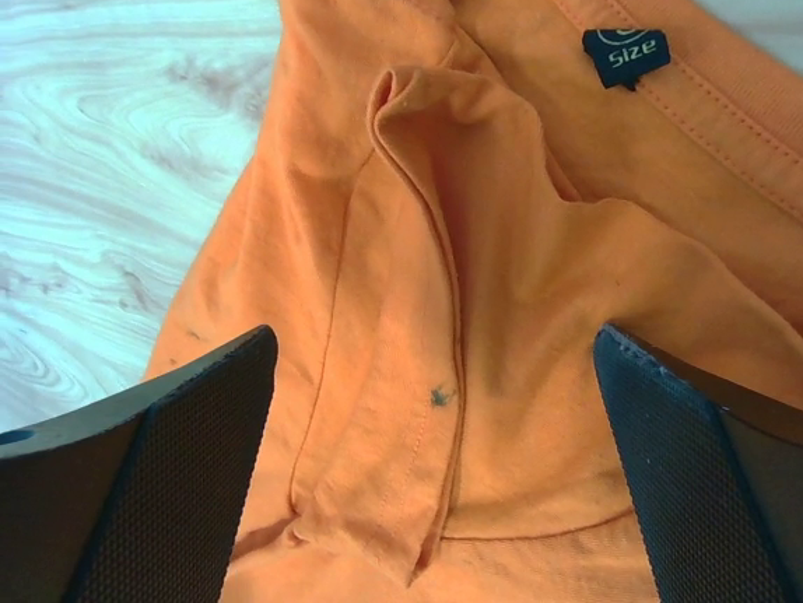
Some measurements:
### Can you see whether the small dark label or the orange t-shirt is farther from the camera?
The orange t-shirt

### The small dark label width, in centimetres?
1.7 centimetres

